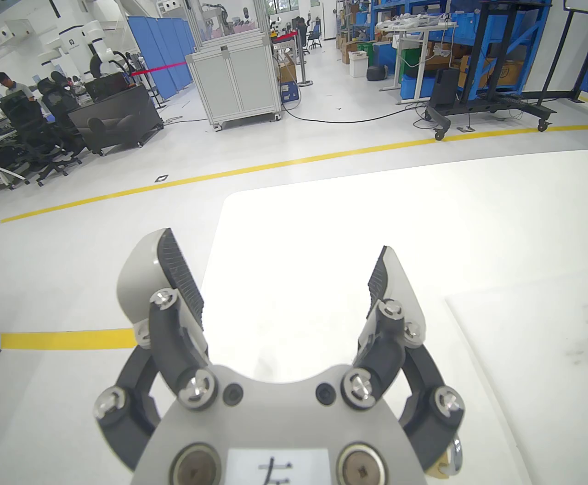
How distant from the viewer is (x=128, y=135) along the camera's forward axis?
9.364 ft

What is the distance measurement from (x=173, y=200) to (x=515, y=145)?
114.37 inches

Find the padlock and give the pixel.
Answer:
[444, 461]

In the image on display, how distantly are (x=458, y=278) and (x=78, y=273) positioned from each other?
2.00 m

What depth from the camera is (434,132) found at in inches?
77.52

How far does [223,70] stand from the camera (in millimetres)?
2492

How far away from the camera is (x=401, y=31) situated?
1940 mm

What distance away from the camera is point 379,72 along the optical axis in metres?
3.17

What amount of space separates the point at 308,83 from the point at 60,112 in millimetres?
3730

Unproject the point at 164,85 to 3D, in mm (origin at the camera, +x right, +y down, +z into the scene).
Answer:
(-2770, -3580, 4771)

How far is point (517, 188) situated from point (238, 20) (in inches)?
126.30

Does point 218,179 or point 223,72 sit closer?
point 218,179

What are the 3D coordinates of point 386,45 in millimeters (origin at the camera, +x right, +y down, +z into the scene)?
(1434, -2862, 2984)

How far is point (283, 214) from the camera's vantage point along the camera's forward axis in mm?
399

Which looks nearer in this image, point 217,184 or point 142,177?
point 217,184

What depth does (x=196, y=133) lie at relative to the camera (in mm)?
2999

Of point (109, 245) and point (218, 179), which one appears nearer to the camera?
point (109, 245)

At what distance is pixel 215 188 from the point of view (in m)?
1.89
